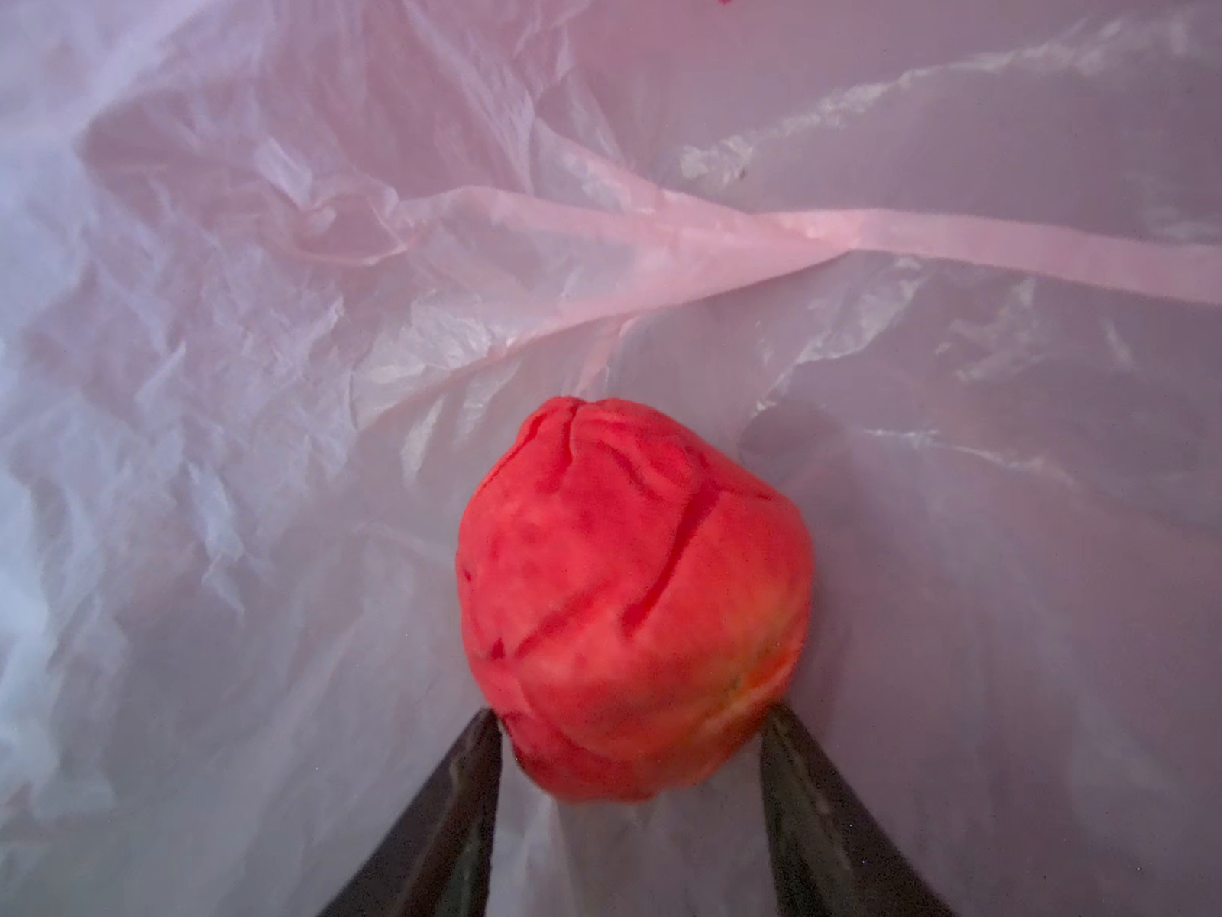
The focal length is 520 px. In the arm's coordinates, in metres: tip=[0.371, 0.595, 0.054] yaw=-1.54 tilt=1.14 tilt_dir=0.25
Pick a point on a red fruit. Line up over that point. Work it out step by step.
Red fruit: at (632, 588)
Going straight down, the gripper lands at: (617, 740)
Gap right in the picture ≈ 0.013 m
Gap up in the picture ≈ 0.018 m
Picture right, in the arm's axes = (cos(yaw), sin(yaw)) = (cos(-1.54), sin(-1.54)) = (0.031, -1.000)
Picture up, in the arm's axes = (-sin(yaw), cos(yaw)) = (1.000, 0.031)
Move = gap right · picture right + gap up · picture up = 0.013 · (0.031, -1.000) + 0.018 · (1.000, 0.031) = (0.018, -0.012) m
New position = tip + move = (0.371, 0.595) + (0.018, -0.012) = (0.389, 0.583) m
Length of the move = √(0.018² + (-0.012)²) = 0.022 m
Lined up already (within 0.02 m)? 0.022 ≥ 0.02, so no
